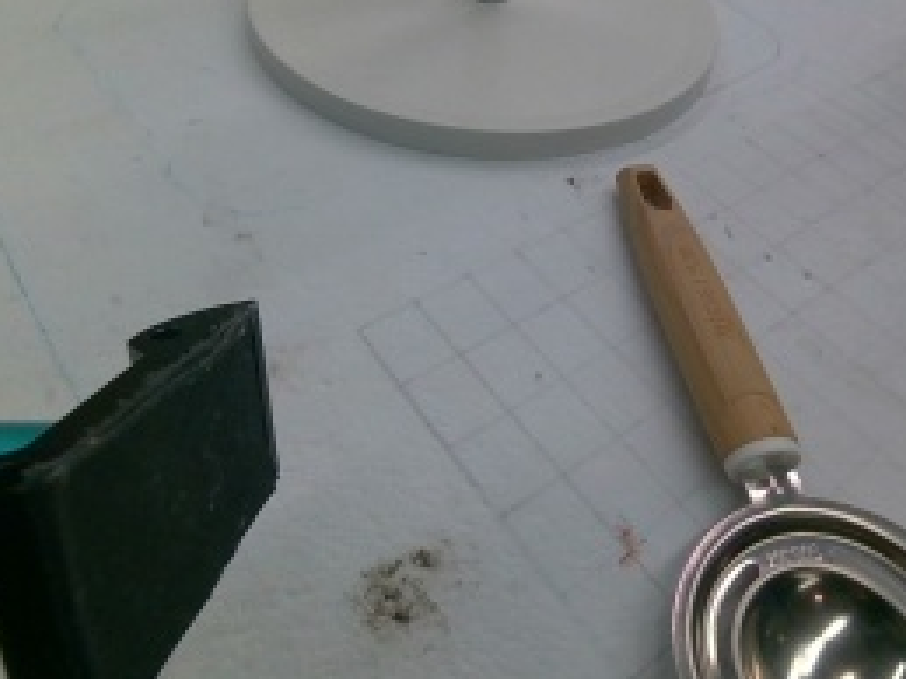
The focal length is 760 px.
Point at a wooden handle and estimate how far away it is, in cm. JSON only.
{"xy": [718, 365], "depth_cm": 20.5}
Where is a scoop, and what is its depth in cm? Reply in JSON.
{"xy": [827, 617], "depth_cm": 17.2}
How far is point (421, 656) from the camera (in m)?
0.17
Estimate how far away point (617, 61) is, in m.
0.32
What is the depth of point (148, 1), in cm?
32.9
